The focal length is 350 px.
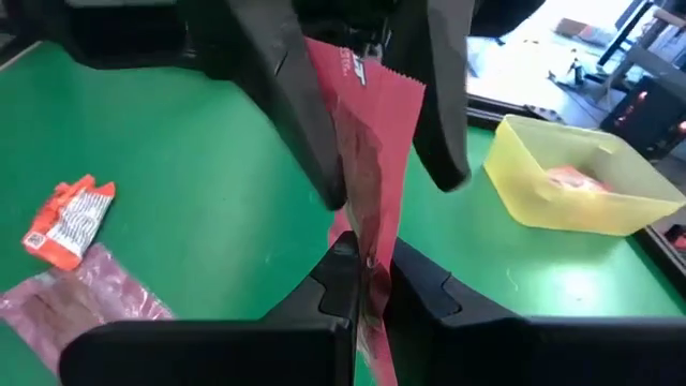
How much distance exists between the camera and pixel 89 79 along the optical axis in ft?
1.220

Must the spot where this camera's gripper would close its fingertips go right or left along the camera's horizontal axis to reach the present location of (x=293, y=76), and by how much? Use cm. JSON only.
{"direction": "left", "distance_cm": 2.3}

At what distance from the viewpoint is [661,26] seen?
107.89 inches

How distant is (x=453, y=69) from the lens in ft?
0.325

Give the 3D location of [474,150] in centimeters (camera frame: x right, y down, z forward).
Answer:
(17.7, -5.7, 47.0)

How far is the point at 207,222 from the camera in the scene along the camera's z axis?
0.920ft

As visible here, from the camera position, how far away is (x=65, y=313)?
204 mm

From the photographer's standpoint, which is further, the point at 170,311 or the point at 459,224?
the point at 459,224

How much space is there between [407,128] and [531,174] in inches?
13.03

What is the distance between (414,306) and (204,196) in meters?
0.264

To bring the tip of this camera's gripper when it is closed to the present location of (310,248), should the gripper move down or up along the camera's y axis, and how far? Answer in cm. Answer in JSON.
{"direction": "down", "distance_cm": 2.7}

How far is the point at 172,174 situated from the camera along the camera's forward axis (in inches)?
12.05

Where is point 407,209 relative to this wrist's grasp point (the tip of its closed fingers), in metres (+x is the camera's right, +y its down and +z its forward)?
(0.055, -0.001, 0.245)

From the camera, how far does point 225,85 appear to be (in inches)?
17.02

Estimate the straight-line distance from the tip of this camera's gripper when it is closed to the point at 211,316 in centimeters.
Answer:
16.6

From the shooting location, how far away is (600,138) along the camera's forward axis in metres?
0.452

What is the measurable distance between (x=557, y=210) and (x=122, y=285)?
15.48 inches

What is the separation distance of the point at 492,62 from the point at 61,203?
3.507 metres

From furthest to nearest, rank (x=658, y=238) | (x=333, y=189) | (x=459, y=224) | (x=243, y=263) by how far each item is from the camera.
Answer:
(x=658, y=238) → (x=459, y=224) → (x=243, y=263) → (x=333, y=189)

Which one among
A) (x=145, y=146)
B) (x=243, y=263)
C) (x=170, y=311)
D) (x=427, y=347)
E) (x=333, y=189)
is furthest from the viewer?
(x=145, y=146)

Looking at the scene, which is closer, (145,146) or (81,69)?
(145,146)

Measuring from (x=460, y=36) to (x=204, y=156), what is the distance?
286 mm

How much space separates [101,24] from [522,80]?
344.7cm

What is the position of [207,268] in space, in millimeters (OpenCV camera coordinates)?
(-98, 55, 252)

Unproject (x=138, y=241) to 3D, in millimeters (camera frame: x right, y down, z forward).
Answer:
(-149, 36, 253)

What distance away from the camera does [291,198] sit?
1.060ft

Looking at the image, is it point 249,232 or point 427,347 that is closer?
point 427,347
